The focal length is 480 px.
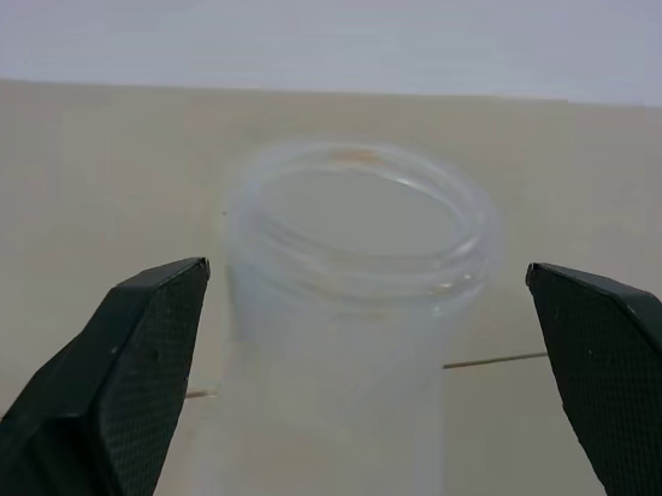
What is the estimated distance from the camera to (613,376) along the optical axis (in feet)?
0.229

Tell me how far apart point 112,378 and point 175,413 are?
0.022 meters

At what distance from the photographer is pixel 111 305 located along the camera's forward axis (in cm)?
6.9

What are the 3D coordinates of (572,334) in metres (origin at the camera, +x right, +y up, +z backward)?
(0.042, -0.015, -0.082)

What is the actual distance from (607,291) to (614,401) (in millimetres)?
16

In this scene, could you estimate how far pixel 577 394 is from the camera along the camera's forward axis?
7.9cm

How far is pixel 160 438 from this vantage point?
72 millimetres

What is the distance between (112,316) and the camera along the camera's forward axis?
0.219ft

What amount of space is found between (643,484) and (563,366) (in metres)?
0.024

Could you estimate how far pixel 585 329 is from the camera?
0.254ft

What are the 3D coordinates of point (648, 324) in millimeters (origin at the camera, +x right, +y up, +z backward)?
(44, -11, -65)

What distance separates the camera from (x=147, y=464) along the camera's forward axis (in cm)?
6.7

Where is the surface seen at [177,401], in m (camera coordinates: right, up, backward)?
(-0.026, -0.026, -0.079)

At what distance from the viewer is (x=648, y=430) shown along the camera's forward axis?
0.063m

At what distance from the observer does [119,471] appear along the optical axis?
0.060 m
